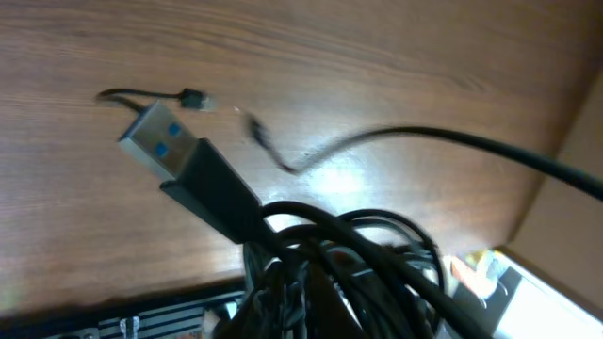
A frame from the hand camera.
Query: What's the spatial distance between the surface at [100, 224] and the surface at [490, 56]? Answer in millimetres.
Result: It's about 607mm.
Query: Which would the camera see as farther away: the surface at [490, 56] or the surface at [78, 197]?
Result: My answer is the surface at [490, 56].
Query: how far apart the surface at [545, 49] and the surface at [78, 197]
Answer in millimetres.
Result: Roughly 753mm in a straight line.
